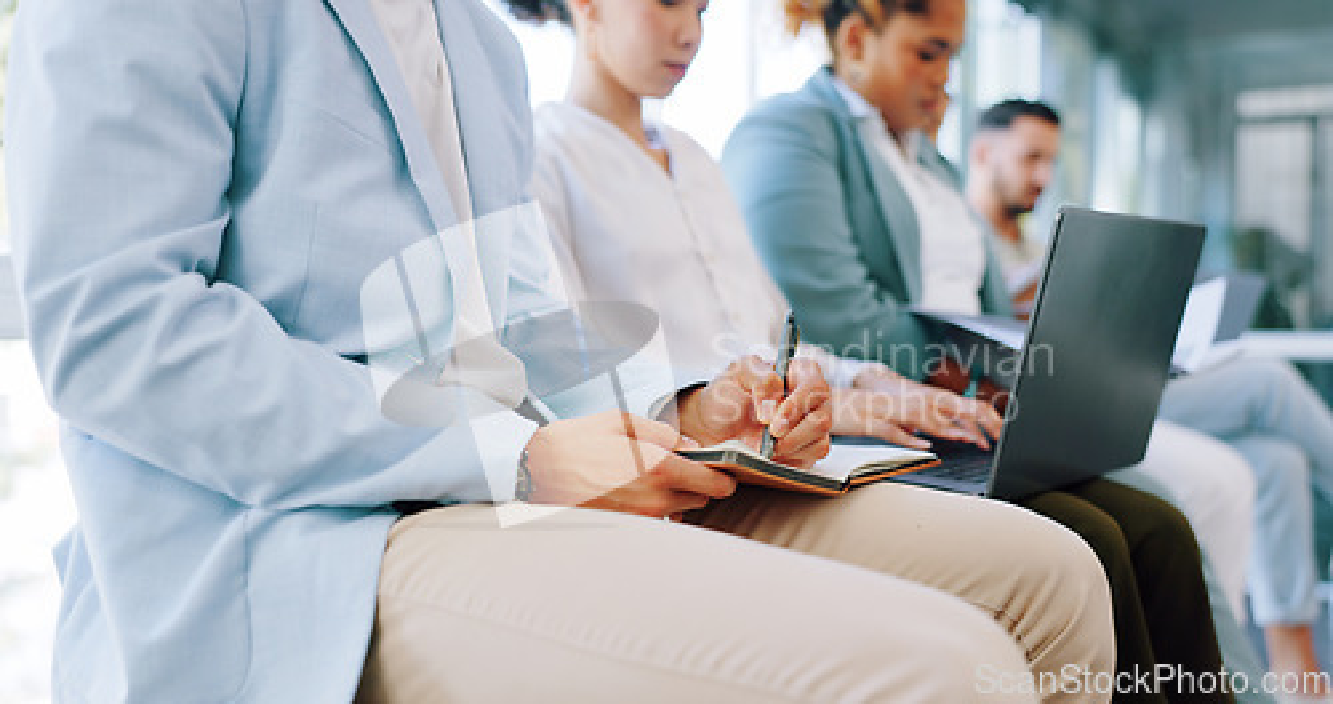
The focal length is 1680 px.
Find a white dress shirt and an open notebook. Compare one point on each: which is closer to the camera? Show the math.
White dress shirt: at (659, 238), depth: about 186.7 cm
Open notebook: at (817, 476), depth: about 133.7 cm
Comparison: 133.7 < 186.7
Answer: open notebook
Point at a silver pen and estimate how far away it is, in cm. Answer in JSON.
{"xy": [782, 372], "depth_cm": 139.5}
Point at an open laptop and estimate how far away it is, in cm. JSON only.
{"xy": [1086, 358], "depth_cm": 156.6}
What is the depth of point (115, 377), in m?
1.134
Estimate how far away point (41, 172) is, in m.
1.131
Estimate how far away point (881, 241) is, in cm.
220.6
